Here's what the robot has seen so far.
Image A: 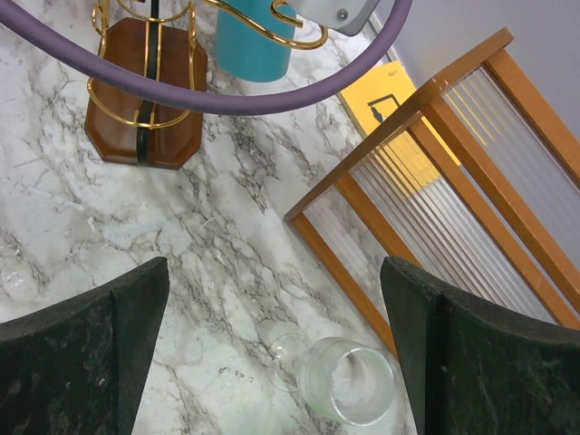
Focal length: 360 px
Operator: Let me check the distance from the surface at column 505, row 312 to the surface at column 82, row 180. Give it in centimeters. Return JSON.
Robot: {"answer_cm": 45.5}
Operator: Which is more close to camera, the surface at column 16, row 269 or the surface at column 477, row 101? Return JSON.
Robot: {"answer": "surface at column 477, row 101"}
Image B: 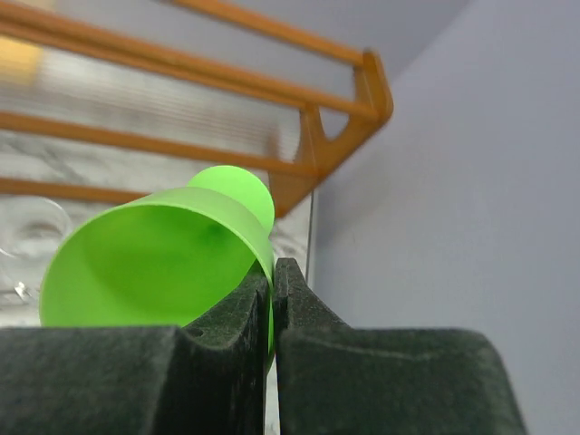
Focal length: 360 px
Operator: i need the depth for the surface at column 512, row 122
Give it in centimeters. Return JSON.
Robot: {"answer_cm": 40.0}
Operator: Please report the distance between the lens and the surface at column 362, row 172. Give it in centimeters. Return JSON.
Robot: {"answer_cm": 66.3}
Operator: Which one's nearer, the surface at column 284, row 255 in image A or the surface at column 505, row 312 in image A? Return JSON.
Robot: {"answer": "surface at column 505, row 312 in image A"}
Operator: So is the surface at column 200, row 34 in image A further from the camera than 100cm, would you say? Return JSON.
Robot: {"answer": false}
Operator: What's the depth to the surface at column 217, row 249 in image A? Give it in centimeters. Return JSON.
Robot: {"answer_cm": 45.1}
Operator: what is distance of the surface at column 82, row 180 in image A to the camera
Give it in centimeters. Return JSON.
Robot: {"answer_cm": 42.2}
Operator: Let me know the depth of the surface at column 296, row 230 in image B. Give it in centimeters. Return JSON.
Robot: {"answer_cm": 65.3}
